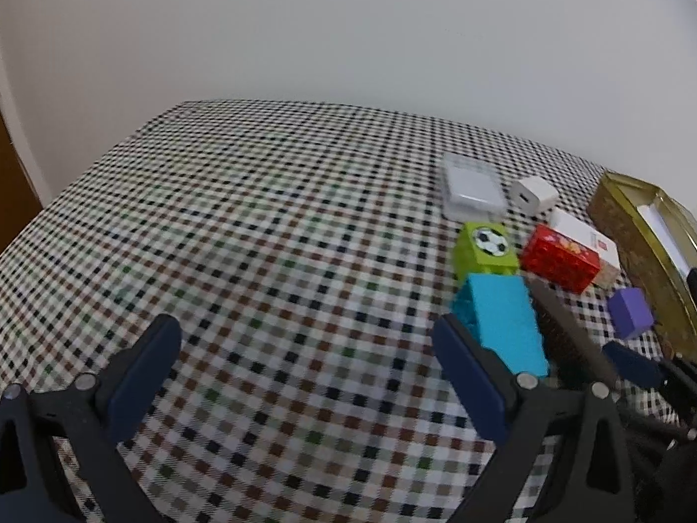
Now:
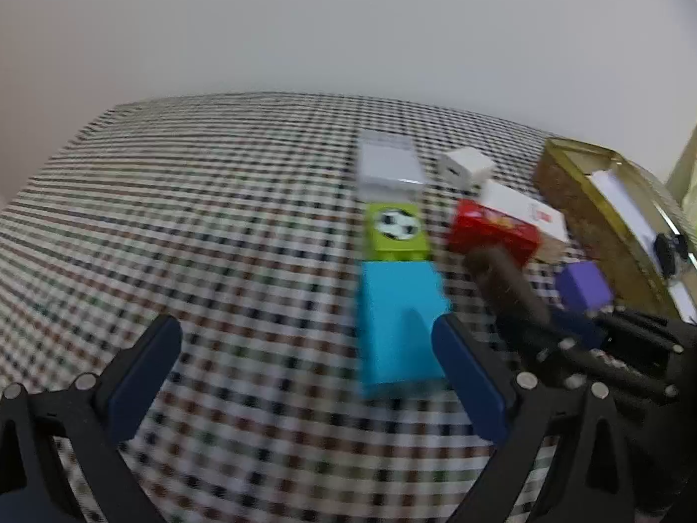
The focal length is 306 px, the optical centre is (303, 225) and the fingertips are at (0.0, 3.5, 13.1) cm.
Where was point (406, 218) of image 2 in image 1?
[497, 237]
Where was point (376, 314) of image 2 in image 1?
[483, 321]
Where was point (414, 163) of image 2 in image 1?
[494, 187]
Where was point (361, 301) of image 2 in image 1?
[462, 309]
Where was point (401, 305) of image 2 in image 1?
[502, 314]
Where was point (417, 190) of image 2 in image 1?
[495, 213]
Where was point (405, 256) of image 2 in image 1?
[500, 270]
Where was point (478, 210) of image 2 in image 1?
[552, 234]
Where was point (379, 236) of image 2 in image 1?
[478, 251]
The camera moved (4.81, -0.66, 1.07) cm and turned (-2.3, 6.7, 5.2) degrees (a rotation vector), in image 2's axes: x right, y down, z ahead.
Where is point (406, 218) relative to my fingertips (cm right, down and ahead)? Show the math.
Same point in image 1: (497, 237)
Lens distortion: too large to triangulate
Depth by eye: about 19.0 cm
Right of the camera: about 6.7 cm
Down from the camera: about -0.5 cm
Offset = (right, down, depth) - fingertips = (6.7, -0.5, 19.0) - (0.0, 3.5, 13.1) = (6.7, -4.0, 5.9) cm
Between the fingers? no
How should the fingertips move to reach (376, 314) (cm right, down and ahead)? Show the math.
Same point in image 1: (483, 321)
Lens distortion: too large to triangulate
Depth by eye: about 14.0 cm
Right of the camera: about 3.5 cm
Down from the camera: about 4.3 cm
Offset = (right, down, depth) - fingertips = (3.5, 4.3, 14.0) - (0.0, 3.5, 13.1) = (3.5, 0.8, 0.9) cm
Between the fingers? maybe
